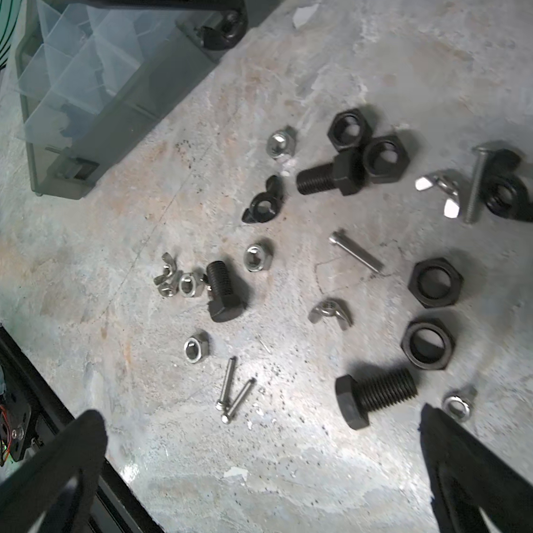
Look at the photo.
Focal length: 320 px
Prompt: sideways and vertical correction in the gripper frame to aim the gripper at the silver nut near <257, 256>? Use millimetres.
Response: right: 2, then down: 23

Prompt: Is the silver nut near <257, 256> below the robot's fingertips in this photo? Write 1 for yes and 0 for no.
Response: 0

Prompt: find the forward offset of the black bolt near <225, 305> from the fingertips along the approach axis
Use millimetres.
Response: 118

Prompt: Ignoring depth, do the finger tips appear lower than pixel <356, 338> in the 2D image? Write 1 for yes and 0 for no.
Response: 1

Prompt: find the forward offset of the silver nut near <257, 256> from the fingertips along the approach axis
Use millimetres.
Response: 145

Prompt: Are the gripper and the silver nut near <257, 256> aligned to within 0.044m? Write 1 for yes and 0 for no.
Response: 1

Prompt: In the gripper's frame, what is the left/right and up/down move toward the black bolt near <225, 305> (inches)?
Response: left: 0.8, then down: 1.7

